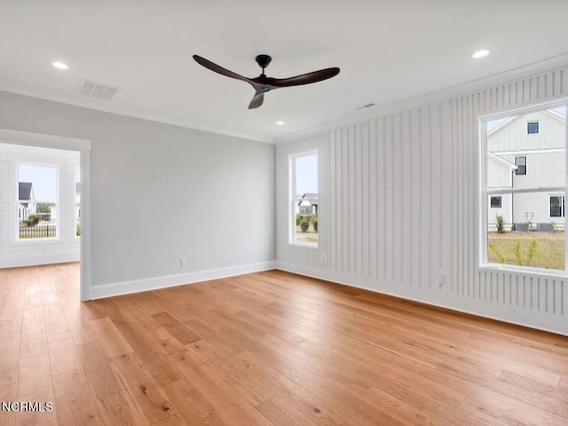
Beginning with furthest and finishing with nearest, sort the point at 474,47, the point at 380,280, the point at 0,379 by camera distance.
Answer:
the point at 380,280
the point at 474,47
the point at 0,379

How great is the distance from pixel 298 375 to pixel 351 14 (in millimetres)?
2694

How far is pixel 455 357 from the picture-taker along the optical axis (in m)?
2.41

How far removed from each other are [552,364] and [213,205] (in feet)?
15.1

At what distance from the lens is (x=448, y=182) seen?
3.61 metres

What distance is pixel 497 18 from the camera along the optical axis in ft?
7.35

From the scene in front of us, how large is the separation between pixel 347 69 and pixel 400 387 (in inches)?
113

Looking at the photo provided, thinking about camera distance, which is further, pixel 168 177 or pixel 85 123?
pixel 168 177

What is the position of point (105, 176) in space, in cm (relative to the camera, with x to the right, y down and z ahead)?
(-249, -52, 402)

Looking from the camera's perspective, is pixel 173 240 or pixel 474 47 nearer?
pixel 474 47

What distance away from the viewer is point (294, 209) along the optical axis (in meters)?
5.86

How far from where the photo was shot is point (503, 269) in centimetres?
323

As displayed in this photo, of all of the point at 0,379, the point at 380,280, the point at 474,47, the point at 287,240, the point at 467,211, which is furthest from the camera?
the point at 287,240

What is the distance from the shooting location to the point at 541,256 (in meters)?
3.09

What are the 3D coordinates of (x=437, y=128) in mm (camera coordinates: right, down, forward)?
(1929, -1067, 3708)

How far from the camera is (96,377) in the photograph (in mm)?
2078

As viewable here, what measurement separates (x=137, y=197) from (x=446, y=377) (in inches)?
167

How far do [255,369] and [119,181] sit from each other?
332cm

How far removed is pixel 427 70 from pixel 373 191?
174cm

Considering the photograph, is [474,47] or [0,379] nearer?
[0,379]

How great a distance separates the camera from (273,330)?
295 cm

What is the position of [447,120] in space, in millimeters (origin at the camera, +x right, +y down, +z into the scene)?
(2006, -1140, 3623)

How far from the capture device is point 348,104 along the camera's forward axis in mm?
4068
